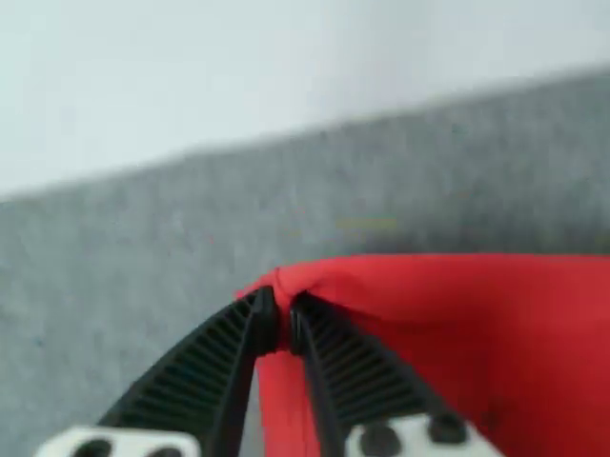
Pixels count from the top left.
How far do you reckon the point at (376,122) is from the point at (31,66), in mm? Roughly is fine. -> 212
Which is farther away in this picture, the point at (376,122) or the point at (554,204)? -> point at (376,122)
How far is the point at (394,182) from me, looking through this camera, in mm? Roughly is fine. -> 272
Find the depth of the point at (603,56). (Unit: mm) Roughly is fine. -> 278
